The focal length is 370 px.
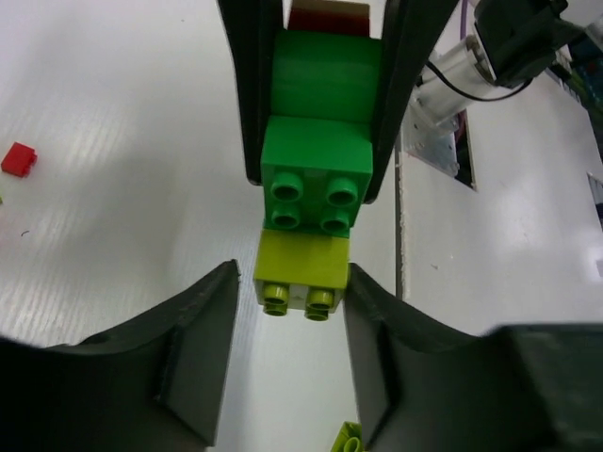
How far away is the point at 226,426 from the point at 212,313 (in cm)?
14.5

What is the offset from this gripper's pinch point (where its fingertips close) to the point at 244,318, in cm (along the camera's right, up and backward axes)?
(-3.4, -4.3, -9.7)

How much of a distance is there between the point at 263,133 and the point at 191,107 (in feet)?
0.62

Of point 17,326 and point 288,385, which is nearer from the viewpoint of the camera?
point 17,326

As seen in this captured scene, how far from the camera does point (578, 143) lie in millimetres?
740

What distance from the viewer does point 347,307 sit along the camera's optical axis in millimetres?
131

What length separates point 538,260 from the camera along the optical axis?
48.7cm

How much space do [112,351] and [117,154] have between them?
0.20 m

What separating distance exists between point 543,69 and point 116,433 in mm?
434

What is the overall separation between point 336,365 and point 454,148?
1.038 ft

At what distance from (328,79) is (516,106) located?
641 mm

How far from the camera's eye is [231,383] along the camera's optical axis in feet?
0.75

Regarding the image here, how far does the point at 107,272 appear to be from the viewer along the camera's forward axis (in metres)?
0.21

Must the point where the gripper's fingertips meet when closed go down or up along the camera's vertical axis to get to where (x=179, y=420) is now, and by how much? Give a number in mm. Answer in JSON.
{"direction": "down", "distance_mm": 25}

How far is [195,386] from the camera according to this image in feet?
0.30

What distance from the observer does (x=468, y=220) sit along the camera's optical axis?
0.42 m

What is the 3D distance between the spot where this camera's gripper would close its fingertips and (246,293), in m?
0.11

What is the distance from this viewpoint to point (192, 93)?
28.0 centimetres

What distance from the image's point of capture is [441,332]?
0.255 ft

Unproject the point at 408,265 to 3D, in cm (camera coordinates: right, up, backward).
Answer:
(9.7, -3.6, -34.5)

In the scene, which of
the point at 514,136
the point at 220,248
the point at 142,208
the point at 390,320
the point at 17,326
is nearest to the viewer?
the point at 390,320

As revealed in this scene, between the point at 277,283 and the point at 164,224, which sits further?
the point at 164,224

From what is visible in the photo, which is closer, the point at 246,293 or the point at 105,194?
the point at 105,194

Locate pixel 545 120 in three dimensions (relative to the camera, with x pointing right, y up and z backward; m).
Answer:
(0.443, 0.196, -0.675)

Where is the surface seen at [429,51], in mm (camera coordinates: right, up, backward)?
(32, 45, -95)

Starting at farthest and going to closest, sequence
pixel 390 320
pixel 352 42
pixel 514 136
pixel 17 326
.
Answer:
pixel 514 136 → pixel 17 326 → pixel 352 42 → pixel 390 320

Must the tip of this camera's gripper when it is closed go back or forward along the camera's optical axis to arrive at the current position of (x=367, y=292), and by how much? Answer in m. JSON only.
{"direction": "back", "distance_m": 0.041}
